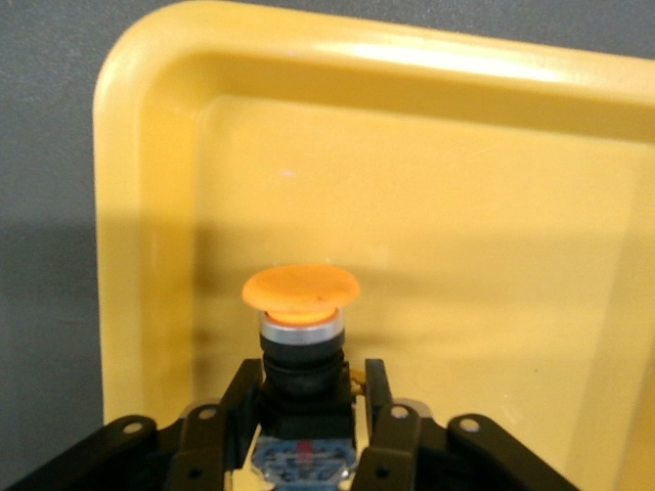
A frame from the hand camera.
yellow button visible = yes
